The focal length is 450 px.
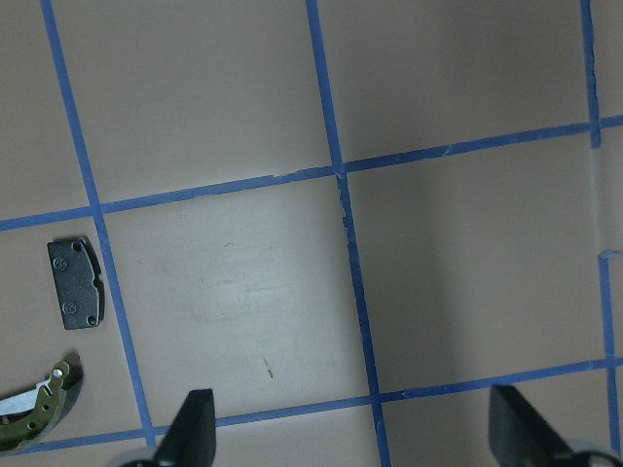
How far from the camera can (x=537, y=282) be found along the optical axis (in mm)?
445

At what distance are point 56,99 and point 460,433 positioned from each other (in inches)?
20.54

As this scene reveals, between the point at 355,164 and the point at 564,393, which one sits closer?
the point at 355,164

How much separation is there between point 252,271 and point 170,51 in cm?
22.1

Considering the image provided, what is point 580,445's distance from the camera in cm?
47.1

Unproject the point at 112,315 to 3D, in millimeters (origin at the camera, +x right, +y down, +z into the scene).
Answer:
(-204, 82, 457)

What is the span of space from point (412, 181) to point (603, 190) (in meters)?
0.182

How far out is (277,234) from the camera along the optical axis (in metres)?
0.442

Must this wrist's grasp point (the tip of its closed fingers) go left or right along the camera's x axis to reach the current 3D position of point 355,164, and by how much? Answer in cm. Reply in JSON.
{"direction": "right", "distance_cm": 2.7}

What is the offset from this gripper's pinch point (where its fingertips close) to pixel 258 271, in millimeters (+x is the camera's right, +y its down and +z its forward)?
(-68, -21, 288)

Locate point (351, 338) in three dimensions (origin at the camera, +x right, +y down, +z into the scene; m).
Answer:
(0.038, 0.104, 0.457)

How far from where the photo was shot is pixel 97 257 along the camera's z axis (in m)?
0.449

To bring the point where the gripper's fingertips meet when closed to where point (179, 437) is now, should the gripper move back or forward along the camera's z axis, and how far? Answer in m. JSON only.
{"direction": "back", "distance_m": 0.045}

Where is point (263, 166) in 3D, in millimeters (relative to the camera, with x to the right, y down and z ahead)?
(-49, -66, 433)

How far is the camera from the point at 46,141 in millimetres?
432

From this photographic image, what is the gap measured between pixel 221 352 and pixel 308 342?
89mm

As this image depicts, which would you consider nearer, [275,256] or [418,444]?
[275,256]

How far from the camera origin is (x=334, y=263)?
1.462ft

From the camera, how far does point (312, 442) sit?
0.476 m

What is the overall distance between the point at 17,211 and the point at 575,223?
545 millimetres

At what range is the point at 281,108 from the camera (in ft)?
1.391

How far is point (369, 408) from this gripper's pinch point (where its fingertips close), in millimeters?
335

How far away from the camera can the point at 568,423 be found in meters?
0.467

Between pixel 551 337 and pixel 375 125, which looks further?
pixel 551 337

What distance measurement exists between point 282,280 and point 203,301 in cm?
8.2
